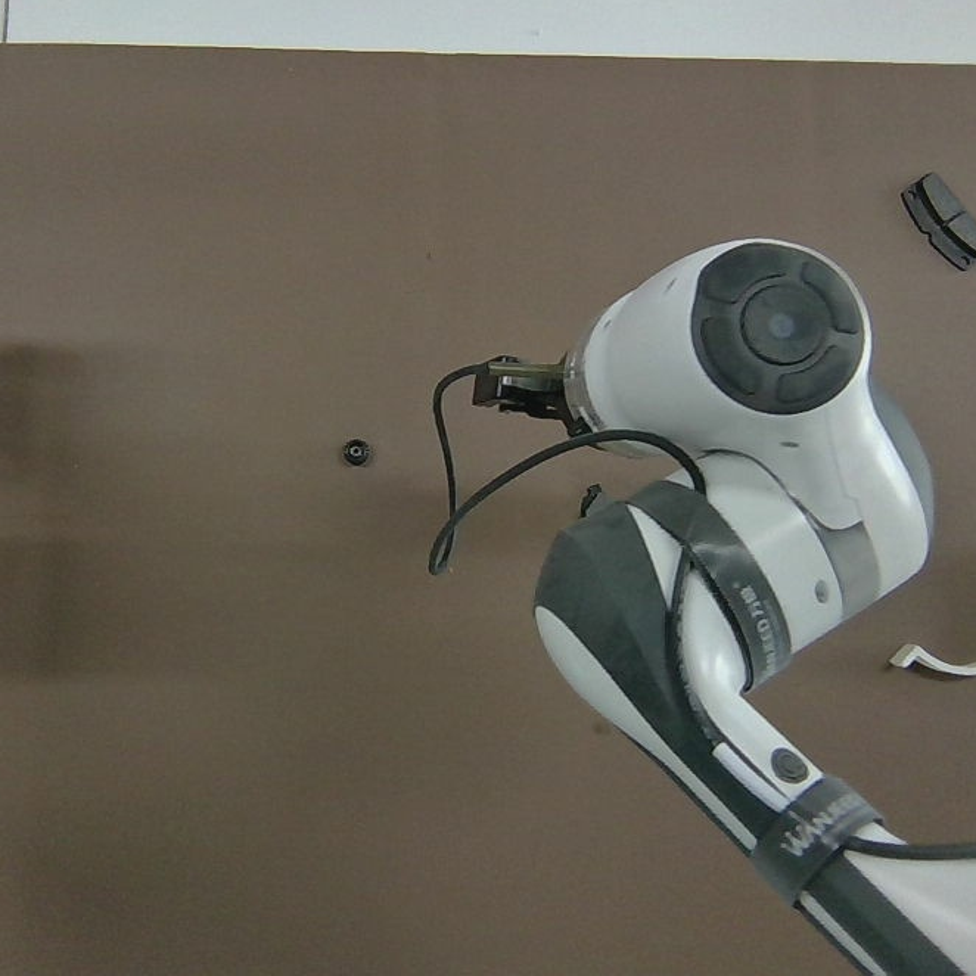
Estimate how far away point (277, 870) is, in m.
0.828
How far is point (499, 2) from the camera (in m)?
0.941
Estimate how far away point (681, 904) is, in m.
0.828
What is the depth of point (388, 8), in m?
0.938
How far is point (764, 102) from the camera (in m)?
0.928
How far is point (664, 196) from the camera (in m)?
0.914
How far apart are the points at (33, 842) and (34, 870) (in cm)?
2.2
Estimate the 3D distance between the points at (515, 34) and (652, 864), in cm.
74.1
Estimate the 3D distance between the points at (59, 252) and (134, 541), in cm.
26.6
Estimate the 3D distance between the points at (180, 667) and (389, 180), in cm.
46.6
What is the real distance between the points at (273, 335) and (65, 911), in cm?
50.7
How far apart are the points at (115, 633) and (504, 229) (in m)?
0.488
